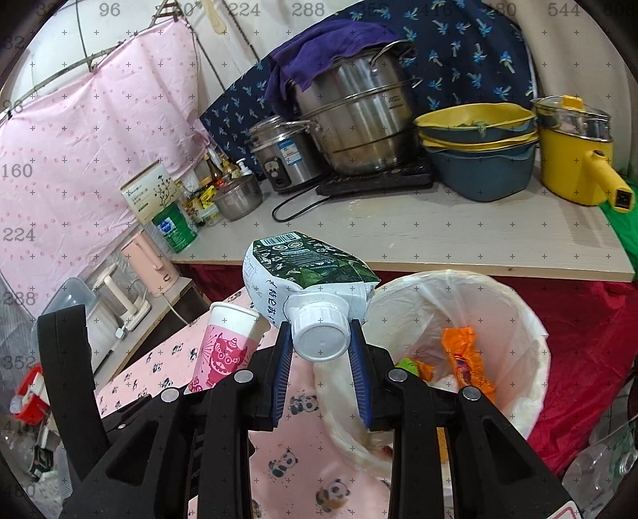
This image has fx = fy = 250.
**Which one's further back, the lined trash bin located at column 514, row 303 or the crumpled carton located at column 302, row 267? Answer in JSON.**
{"result": "lined trash bin"}

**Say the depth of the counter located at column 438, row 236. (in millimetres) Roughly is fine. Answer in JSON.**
{"result_mm": 329}

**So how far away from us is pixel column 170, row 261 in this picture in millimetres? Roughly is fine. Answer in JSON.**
{"result_mm": 882}

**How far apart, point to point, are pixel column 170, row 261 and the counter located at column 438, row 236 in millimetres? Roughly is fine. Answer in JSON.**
{"result_mm": 963}

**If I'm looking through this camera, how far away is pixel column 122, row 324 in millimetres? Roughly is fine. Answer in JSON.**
{"result_mm": 692}

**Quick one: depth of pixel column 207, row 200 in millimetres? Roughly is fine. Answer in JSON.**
{"result_mm": 1026}

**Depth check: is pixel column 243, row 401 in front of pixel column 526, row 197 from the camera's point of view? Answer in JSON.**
{"result": true}

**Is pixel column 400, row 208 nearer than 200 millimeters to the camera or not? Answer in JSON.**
{"result": false}

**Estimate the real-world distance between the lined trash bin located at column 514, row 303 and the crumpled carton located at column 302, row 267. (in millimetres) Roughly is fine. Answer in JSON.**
{"result_mm": 236}

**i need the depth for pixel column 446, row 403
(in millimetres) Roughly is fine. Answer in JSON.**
{"result_mm": 66}

